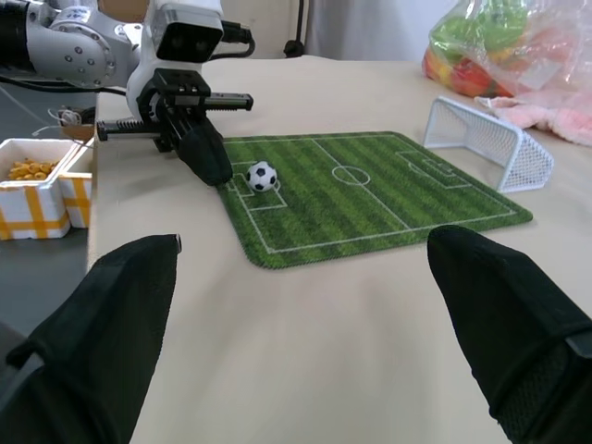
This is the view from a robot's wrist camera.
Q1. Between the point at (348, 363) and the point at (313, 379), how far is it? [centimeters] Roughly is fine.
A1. Approx. 2 cm

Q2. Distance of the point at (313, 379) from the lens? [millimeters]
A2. Approx. 150 mm

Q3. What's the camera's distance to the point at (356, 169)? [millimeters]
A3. Approx. 329 mm

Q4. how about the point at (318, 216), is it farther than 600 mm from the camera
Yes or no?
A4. No

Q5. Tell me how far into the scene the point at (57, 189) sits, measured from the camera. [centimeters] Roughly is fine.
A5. Approx. 127 cm

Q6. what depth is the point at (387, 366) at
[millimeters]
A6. Approx. 156 mm

